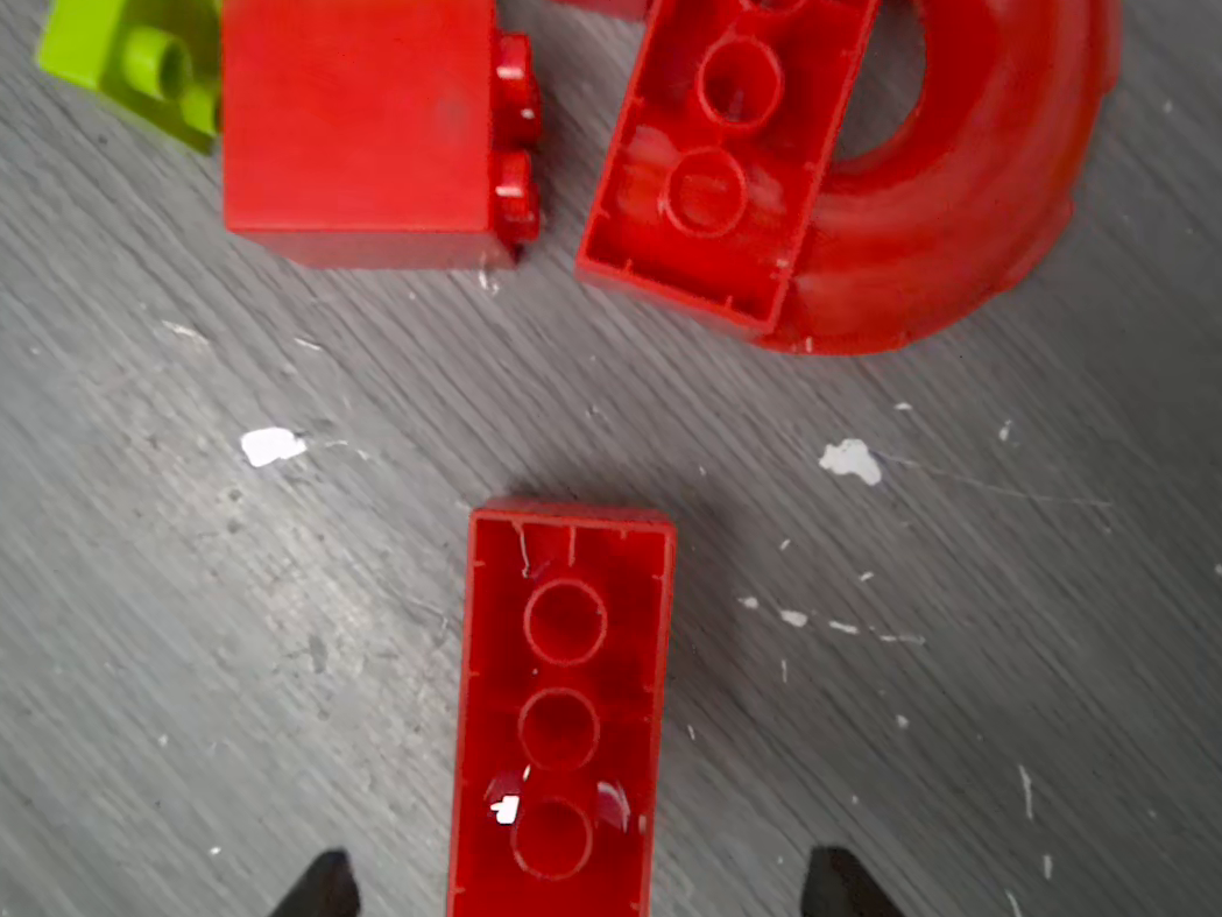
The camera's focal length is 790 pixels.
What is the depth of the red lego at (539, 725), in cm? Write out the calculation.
Real span ≈ 3.1 cm
Endpoints: (461, 720), (659, 735)
Apparent span = √((659 - 461)² + (735 - 720)²) = 199 px
Depth = focal length · real span / apparent span = 790 · 3.1 / 199 = 12.3 cm
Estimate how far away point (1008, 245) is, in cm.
12.9
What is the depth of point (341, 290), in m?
0.143
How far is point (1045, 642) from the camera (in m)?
0.142
